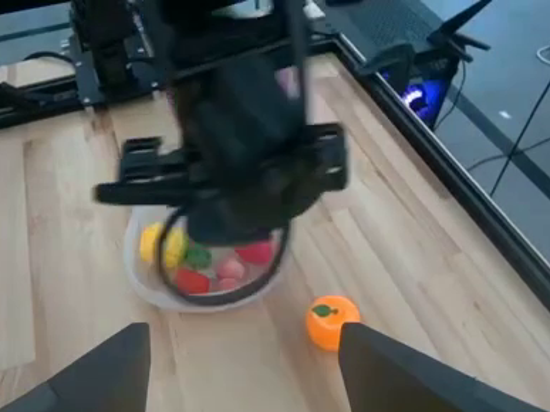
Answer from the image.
Distance from the claw tips to the orange fruit is estimated at 349mm.
